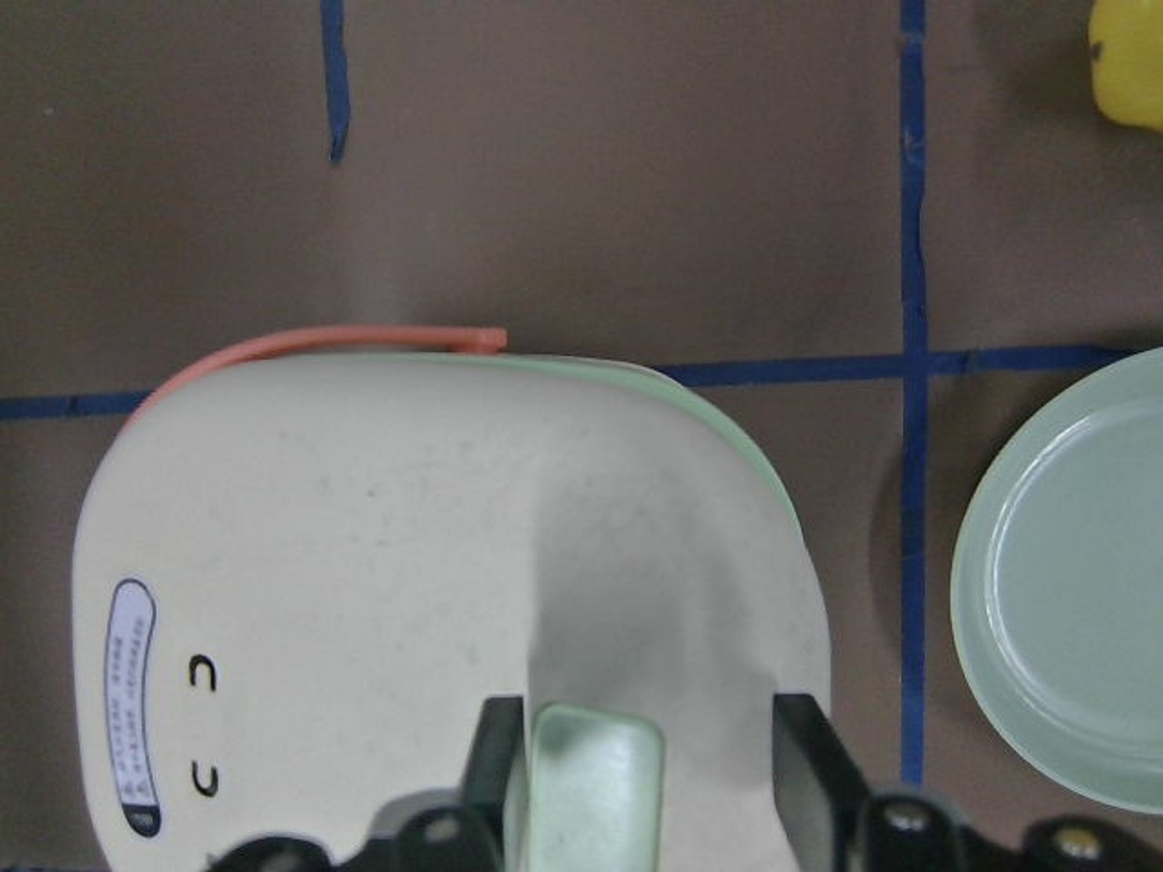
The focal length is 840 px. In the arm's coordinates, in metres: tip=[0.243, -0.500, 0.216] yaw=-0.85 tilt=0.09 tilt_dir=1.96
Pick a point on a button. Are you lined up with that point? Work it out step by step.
Button: at (593, 791)
Where the gripper would land: (649, 731)
Offset right in the picture ≈ -0.011 m
Offset up in the picture ≈ -0.009 m
Picture right, in the arm's axes = (cos(yaw), sin(yaw)) = (cos(-0.85), sin(-0.85)) = (0.660, -0.751)
Picture up, in the arm's axes = (-sin(yaw), cos(yaw)) = (0.751, 0.660)
Move = offset right × picture right + offset up × picture up = -0.011 × (0.660, -0.751) + (-0.009) × (0.751, 0.660) = (-0.014, 0.002) m
Target = tip + move = (0.243, -0.500) + (-0.014, 0.002) = (0.229, -0.498) m
Distance to move = √((-0.014)² + 0.002²) = 0.014 m
Lined up (within 0.02 m)? 0.014 < 0.02, so yes
